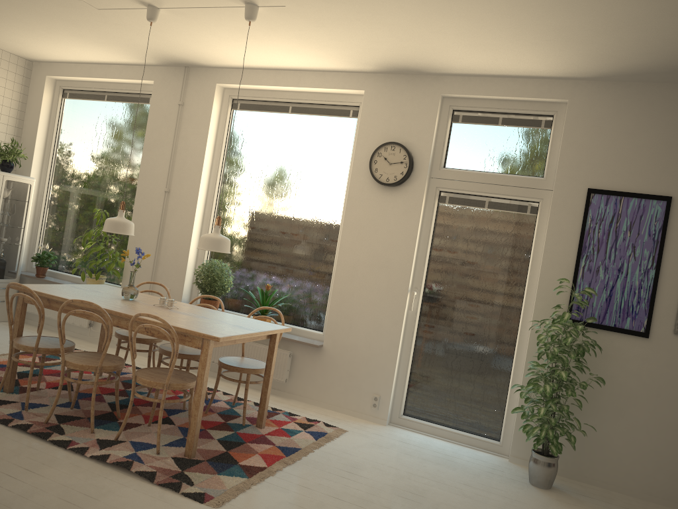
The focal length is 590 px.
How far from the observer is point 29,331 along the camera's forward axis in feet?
20.1

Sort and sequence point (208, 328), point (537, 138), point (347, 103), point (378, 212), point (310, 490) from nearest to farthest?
1. point (310, 490)
2. point (208, 328)
3. point (537, 138)
4. point (378, 212)
5. point (347, 103)

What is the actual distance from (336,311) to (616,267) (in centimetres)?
221

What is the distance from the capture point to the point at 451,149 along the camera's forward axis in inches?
191

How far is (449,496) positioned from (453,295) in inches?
65.6

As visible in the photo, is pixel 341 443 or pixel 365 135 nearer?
pixel 341 443

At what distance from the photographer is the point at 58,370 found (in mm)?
4853

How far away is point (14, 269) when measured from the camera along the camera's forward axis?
636 cm

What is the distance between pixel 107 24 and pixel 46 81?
221 cm

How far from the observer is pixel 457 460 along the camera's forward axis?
167 inches

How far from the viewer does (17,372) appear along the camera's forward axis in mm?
4619

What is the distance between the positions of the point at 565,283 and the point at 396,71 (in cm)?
217

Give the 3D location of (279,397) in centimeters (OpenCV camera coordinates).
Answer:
(-52, 129, 513)

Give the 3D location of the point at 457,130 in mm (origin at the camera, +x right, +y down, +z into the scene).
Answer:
(974, -982, 4837)

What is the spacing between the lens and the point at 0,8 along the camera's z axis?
16.2 feet

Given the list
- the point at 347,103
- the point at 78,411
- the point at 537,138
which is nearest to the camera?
the point at 78,411

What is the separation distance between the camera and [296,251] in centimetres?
543

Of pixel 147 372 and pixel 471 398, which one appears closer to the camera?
pixel 147 372

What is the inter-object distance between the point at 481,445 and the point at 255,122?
3.52 meters

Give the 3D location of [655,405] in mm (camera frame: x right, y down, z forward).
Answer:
(2192, 1072, 4062)

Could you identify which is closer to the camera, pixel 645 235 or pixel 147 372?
pixel 147 372

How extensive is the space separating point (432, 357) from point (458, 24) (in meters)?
2.55

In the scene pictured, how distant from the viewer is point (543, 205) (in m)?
4.50
